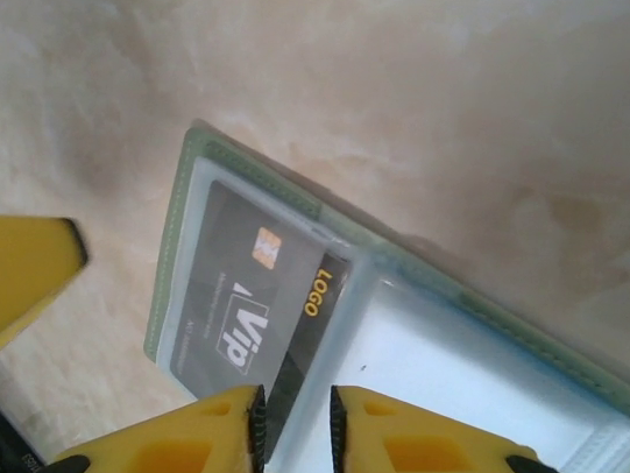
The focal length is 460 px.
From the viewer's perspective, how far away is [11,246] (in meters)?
0.102

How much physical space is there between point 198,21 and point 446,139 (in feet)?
0.292

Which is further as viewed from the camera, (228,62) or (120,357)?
(120,357)

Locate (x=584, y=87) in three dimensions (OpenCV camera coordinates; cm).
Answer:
(5.2, -2.9, 9.1)

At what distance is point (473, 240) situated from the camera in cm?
11.0

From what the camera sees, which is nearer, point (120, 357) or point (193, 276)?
point (193, 276)

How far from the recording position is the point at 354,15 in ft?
0.374

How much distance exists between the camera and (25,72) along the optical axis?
0.213 metres

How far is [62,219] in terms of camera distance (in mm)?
116

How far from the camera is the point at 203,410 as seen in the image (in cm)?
7.8

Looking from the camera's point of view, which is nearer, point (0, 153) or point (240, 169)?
point (240, 169)

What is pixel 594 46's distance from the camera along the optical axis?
0.290 ft

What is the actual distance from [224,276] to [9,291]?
6.9 cm

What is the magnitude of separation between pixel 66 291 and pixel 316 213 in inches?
6.89

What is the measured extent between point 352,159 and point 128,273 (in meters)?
0.124

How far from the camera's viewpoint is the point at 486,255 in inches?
4.29

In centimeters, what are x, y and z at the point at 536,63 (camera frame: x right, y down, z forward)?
(4.5, -3.5, 9.4)

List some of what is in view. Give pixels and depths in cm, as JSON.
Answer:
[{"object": "card holder", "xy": [174, 242], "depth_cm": 17.5}, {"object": "black card", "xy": [235, 312], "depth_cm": 15.6}]
